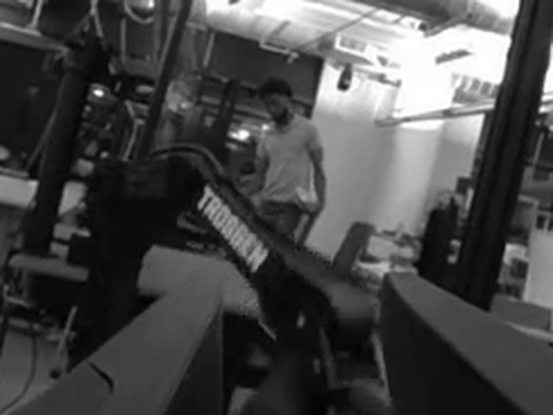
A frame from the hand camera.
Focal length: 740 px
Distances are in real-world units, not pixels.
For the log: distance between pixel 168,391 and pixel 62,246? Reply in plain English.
A straight line from pixel 168,391 to pixel 62,246 would be 1.306 metres long.
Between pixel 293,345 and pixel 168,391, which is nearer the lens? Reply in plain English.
Looking at pixel 168,391 and pixel 293,345, the camera sits closer to pixel 168,391.
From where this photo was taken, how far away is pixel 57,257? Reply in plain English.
The z-distance from the camera to pixel 57,257 is 1.288 metres.
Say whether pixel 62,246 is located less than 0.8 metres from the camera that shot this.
no
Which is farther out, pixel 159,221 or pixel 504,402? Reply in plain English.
Looking at pixel 159,221 and pixel 504,402, the one further back is pixel 159,221.
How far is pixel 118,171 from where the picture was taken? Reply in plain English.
From the lens, pixel 118,171 is about 0.689 metres away.
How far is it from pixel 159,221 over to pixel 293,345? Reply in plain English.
Measured point to point, pixel 159,221 and pixel 293,345 are 0.204 metres apart.
